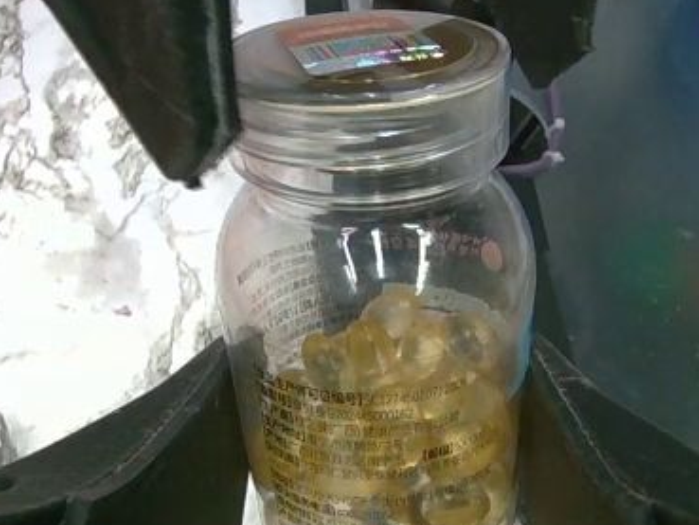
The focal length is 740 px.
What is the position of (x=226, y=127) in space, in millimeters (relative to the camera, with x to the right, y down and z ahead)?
(-14, -15, 85)

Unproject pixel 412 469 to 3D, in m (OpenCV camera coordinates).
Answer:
(0.010, 0.031, 0.111)

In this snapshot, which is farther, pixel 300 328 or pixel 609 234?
pixel 609 234

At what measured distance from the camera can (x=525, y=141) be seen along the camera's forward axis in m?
0.560

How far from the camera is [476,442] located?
114 millimetres

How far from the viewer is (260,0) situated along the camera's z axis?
0.598 m

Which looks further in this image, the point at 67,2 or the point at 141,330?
the point at 141,330

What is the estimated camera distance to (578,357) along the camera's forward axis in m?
0.458

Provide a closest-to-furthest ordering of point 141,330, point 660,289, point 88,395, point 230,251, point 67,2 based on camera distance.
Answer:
1. point 67,2
2. point 230,251
3. point 88,395
4. point 141,330
5. point 660,289

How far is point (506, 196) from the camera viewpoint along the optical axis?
4.41 inches

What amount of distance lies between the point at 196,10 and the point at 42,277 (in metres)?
0.382

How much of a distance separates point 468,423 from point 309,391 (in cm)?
2.5

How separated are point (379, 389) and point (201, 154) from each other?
0.041 m

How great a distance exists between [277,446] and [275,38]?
61 mm

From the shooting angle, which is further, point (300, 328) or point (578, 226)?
point (578, 226)

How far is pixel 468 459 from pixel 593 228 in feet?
1.452

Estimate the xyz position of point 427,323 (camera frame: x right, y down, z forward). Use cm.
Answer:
(1.1, 0.8, 10.2)

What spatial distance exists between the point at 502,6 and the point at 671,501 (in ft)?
0.337

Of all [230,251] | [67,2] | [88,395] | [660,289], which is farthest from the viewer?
[660,289]

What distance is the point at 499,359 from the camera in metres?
0.111

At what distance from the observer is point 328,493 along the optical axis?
115 millimetres

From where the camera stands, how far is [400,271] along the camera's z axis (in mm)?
99

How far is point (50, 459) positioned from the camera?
90 mm
